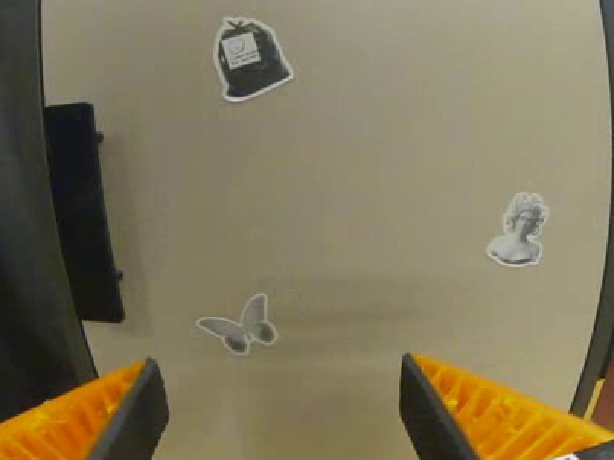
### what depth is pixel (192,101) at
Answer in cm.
Roughly 26.8 cm.

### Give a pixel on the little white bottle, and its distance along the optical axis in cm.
I can't see the little white bottle here.

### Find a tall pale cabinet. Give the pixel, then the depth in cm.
(337,118), 26.8 cm

